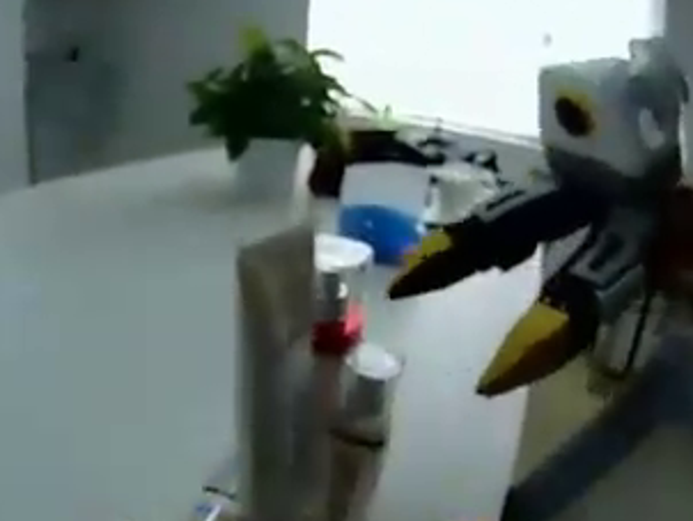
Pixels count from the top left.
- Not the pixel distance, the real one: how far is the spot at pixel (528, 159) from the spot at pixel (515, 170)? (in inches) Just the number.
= 3.4
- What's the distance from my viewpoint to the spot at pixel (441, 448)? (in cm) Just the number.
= 34.9
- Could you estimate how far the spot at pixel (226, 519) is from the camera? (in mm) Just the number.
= 259
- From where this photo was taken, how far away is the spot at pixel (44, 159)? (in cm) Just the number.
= 290.5
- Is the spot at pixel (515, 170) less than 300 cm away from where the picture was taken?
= yep
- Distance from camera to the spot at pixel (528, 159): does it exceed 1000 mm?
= yep
